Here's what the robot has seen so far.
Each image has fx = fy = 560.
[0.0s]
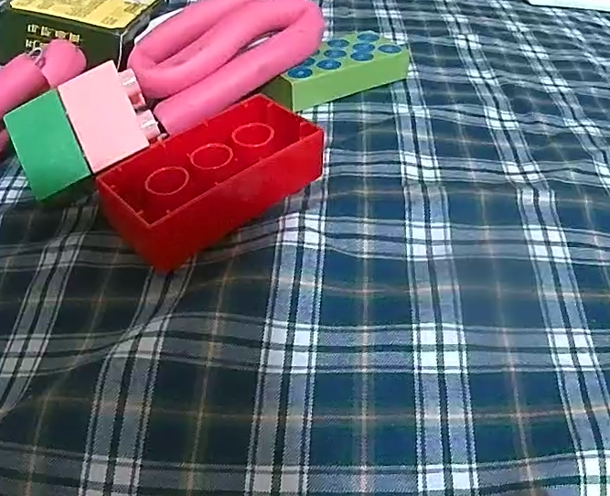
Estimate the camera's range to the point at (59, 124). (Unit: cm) roughly 16.0 centimetres
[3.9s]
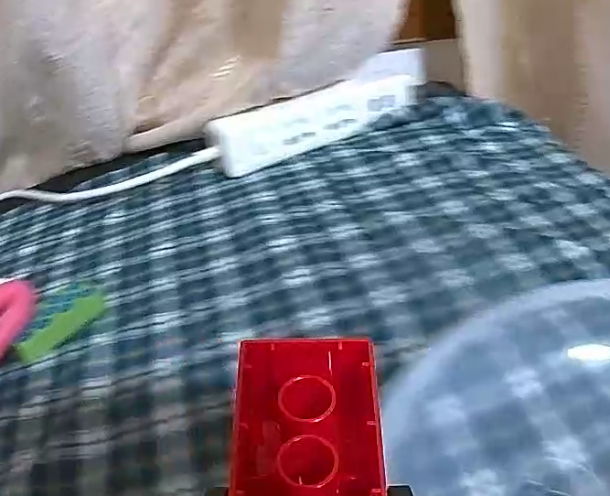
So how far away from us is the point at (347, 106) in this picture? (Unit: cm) roughly 47.7 centimetres
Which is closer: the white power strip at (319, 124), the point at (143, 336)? the point at (143, 336)
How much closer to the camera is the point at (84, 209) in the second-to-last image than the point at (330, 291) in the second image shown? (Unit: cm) 11.2 centimetres
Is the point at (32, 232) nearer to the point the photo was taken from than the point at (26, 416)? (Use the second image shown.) nope
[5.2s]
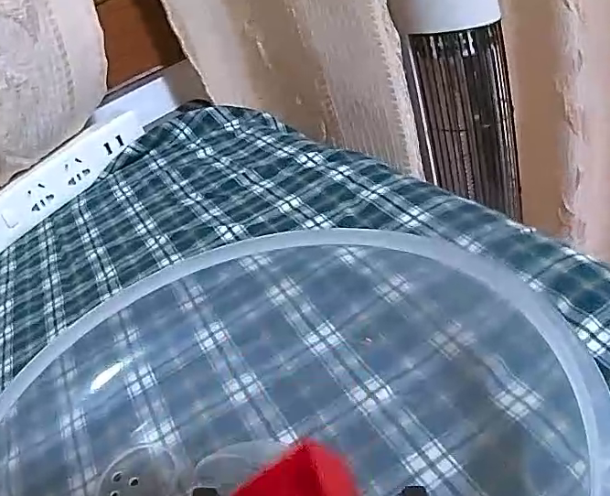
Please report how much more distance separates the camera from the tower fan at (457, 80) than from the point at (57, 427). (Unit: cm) roughly 37.3 centimetres
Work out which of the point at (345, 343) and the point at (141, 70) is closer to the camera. the point at (345, 343)
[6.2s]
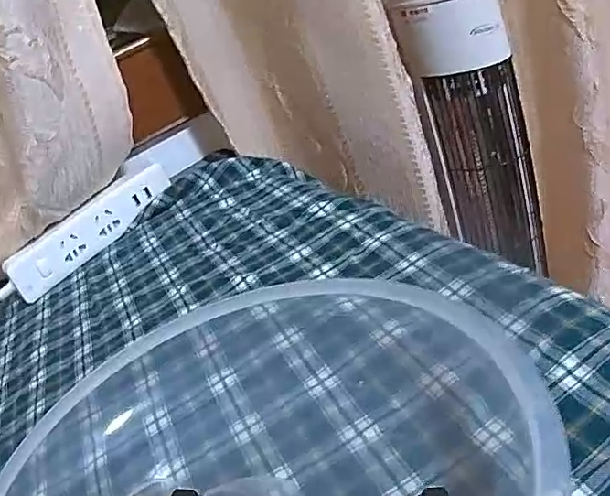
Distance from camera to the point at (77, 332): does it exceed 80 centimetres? nope
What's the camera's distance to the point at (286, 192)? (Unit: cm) roughly 45.3 centimetres
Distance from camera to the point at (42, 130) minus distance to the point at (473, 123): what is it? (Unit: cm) roughly -15.9 centimetres
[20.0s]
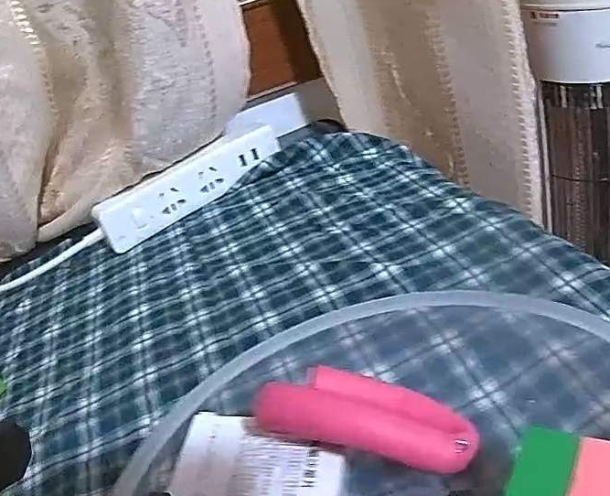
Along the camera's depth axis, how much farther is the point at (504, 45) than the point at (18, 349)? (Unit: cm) roughly 8.4 centimetres
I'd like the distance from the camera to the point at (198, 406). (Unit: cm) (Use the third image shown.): roughly 21.6 centimetres
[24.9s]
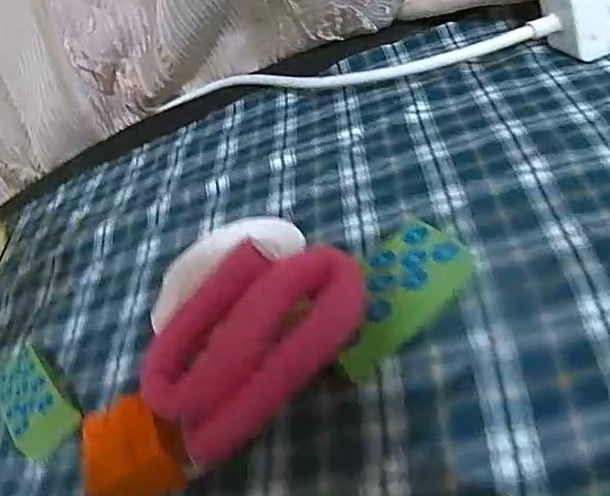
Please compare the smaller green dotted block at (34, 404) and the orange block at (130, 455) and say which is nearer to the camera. the orange block
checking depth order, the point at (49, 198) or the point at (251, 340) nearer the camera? the point at (251, 340)
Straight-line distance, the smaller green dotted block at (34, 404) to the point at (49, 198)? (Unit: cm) roughly 24.7 centimetres
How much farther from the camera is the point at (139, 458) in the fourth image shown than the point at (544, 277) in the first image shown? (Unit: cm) 8.2 centimetres
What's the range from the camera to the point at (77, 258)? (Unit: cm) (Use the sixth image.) roughly 32.2 centimetres
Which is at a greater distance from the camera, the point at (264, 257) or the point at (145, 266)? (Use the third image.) the point at (145, 266)
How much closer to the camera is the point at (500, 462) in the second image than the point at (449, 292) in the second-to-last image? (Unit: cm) 5.5 centimetres
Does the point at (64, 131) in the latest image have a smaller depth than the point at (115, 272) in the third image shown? nope
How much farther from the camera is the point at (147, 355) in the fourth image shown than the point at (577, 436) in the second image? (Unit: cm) 6.3 centimetres
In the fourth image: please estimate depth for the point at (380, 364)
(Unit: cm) roughly 23.6 centimetres
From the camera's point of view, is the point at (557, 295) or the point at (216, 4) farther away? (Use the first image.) the point at (216, 4)
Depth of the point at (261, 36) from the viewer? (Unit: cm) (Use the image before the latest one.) roughly 58.6 centimetres
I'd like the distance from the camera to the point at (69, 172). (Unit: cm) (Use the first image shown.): roughly 16.1 centimetres
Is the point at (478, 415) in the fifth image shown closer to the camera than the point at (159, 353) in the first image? nope
